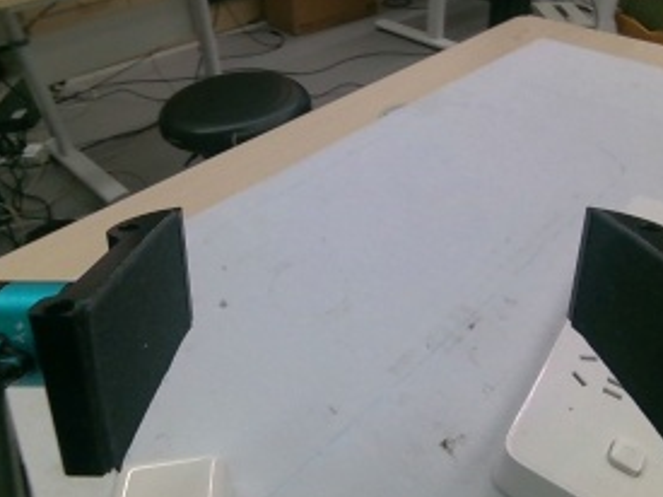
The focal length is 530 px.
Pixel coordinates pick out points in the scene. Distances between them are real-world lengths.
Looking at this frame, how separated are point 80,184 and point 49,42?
434 millimetres

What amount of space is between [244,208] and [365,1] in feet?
8.792

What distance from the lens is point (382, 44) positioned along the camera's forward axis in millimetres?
2491

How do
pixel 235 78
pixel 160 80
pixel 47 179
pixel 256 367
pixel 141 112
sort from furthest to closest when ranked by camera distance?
pixel 160 80
pixel 141 112
pixel 47 179
pixel 235 78
pixel 256 367

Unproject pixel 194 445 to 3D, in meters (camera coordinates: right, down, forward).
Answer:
(-0.067, 0.096, 0.260)

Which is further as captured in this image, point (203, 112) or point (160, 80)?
point (160, 80)

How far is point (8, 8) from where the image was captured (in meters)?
1.060

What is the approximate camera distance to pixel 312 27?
263.2 centimetres

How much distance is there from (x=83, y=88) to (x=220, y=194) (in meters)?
2.187

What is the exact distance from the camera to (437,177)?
416 mm

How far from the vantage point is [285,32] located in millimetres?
2659

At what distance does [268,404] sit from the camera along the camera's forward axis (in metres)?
0.275

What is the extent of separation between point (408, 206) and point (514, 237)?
0.261 ft

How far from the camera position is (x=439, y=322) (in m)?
0.308

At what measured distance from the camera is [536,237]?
358mm

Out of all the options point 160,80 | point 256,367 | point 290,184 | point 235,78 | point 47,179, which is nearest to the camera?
point 256,367

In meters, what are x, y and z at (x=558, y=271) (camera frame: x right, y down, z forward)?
(0.144, 0.014, 0.332)

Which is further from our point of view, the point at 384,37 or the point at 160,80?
the point at 384,37

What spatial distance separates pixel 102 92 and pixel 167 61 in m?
0.369

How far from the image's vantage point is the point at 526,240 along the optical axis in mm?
355

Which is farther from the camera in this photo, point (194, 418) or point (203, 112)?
point (203, 112)

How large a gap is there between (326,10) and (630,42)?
2.274 metres

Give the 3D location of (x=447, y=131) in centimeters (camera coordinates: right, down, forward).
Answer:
(10.4, -10.6, 46.9)
